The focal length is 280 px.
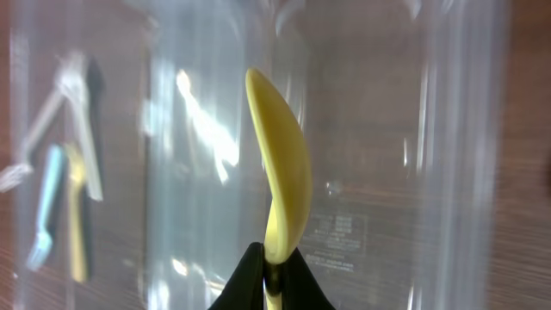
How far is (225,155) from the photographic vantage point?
0.776 ft

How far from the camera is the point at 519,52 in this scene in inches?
6.35

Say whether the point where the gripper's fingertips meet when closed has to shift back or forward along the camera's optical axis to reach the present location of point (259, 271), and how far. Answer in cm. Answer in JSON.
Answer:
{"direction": "back", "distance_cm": 2.3}

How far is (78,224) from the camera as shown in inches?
12.45

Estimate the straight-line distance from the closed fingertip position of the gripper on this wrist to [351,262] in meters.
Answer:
0.125

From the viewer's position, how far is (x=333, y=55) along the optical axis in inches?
7.93

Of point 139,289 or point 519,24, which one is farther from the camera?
point 139,289

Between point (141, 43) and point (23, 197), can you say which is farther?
point (23, 197)

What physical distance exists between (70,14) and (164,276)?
312 millimetres

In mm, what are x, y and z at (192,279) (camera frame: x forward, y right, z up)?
(254, -74, -115)

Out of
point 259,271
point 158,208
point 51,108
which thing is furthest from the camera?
point 51,108

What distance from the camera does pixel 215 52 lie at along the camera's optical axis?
0.239 m

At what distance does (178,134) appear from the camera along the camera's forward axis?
0.844 ft

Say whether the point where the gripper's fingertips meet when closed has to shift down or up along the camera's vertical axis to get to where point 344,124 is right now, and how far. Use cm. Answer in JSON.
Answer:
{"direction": "up", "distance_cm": 5.6}

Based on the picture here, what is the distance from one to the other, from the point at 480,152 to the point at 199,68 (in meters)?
0.220

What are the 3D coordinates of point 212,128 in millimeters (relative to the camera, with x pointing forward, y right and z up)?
(242, -53, 22)

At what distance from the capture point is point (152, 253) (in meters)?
0.273

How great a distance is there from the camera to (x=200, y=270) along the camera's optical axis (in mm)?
250

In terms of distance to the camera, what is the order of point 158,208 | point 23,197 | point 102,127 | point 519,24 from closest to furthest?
point 519,24 < point 158,208 < point 102,127 < point 23,197

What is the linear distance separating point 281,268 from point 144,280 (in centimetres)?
25.6

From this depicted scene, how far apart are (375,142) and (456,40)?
80 millimetres

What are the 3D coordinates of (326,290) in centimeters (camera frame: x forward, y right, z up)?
(20.5, 4.0, -10.1)

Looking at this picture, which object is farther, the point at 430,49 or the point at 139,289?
the point at 139,289

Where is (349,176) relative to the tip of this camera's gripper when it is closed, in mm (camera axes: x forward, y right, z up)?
(103, 55, 19)

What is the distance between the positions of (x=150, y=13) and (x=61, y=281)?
323 mm

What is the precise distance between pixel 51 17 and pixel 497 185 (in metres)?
0.471

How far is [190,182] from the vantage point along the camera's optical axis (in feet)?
0.829
